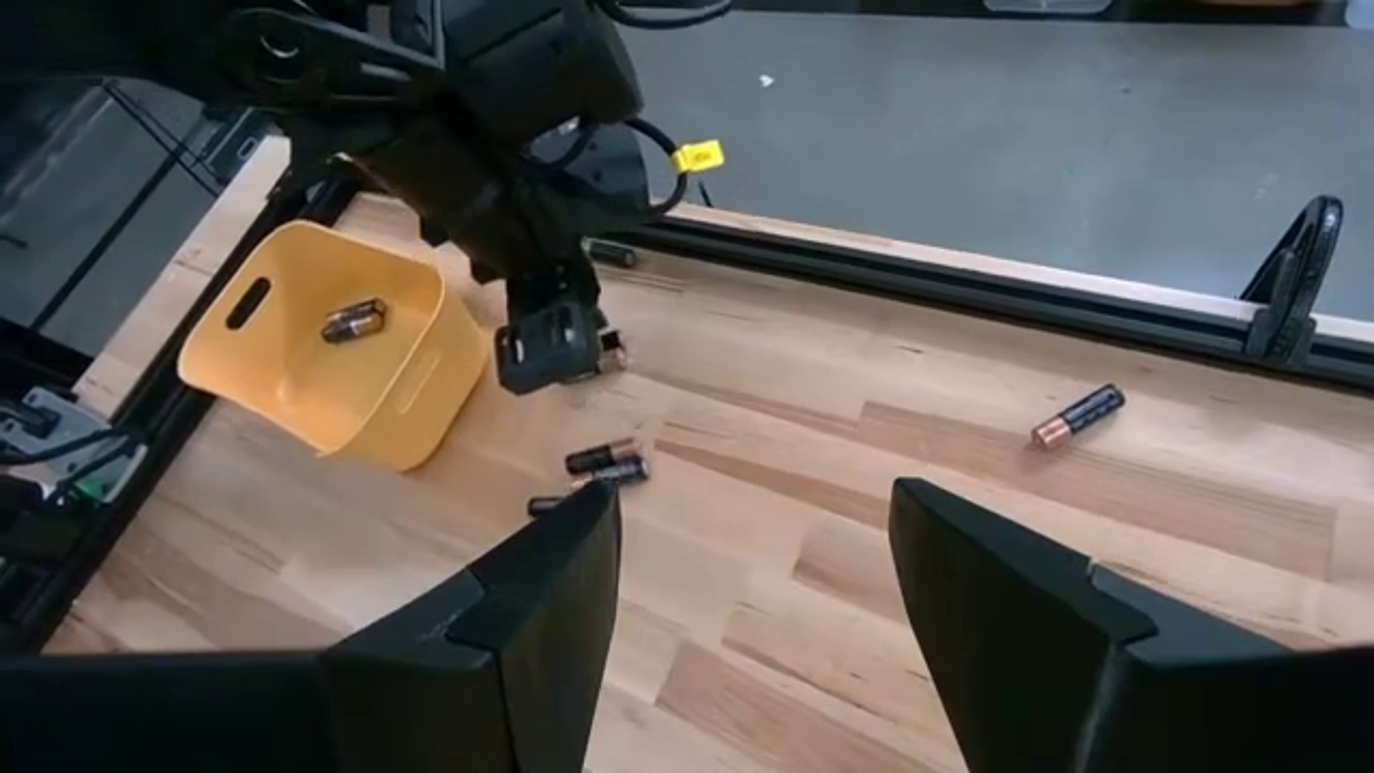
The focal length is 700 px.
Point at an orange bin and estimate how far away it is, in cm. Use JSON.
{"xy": [288, 372], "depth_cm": 56.0}
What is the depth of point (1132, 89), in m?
1.48
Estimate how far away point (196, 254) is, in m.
0.69
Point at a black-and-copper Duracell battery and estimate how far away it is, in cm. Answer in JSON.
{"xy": [1104, 400], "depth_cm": 36.8}
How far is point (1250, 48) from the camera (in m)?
1.44
